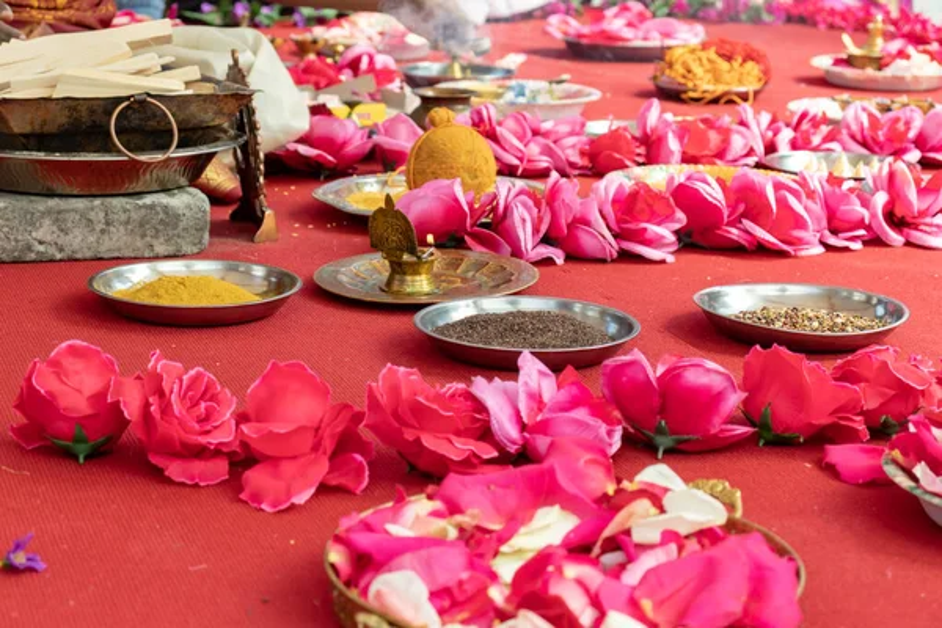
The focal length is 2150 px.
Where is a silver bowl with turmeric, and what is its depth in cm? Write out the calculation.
Location: (195, 291)
Opposite edges: (88, 288), (297, 291)
Apparent size = sqrt((297 - 88)**2 + (291 - 288)**2) = 209 px
Real size ~ 15.6 cm
Depth = focal length * real size / apparent size = 2150 * 15.6 / 209 = 160.5 cm
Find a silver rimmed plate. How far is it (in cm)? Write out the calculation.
Location: (379, 186)
Opposite edges: (314, 193), (542, 184)
Apparent size = sqrt((542 - 314)**2 + (193 - 184)**2) = 228 px
Real size ~ 21.9 cm
Depth = focal length * real size / apparent size = 2150 * 21.9 / 228 = 206.5 cm
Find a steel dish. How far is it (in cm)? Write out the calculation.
Location: (509, 357)
Opposite edges: (416, 325), (638, 333)
Apparent size = sqrt((638 - 416)**2 + (333 - 325)**2) = 222 px
Real size ~ 15.8 cm
Depth = focal length * real size / apparent size = 2150 * 15.8 / 222 = 153.0 cm
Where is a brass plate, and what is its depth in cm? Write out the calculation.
Location: (446, 273)
Opposite edges: (314, 280), (539, 275)
Apparent size = sqrt((539 - 314)**2 + (280 - 275)**2) = 225 px
Real size ~ 17.9 cm
Depth = focal length * real size / apparent size = 2150 * 17.9 / 225 = 171.0 cm
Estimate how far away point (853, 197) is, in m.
1.912
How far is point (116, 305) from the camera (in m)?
1.594
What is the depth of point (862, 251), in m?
1.898
